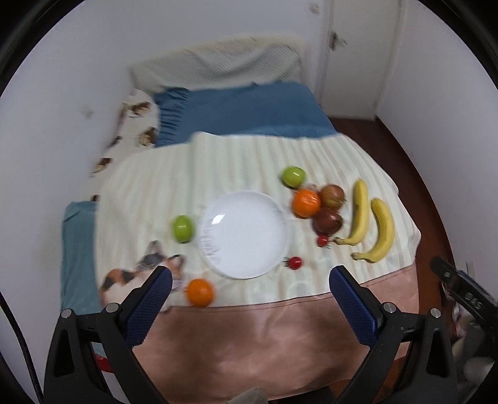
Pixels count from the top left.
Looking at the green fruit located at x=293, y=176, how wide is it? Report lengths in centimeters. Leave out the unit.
5.0
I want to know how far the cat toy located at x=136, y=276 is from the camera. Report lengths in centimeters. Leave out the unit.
29.4
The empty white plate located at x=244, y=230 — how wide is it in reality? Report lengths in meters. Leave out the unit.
0.180
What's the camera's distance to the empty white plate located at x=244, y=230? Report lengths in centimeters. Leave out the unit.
36.6
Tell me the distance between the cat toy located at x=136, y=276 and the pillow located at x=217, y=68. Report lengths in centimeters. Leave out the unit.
148.1
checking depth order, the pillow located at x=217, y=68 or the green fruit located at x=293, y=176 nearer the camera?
green fruit
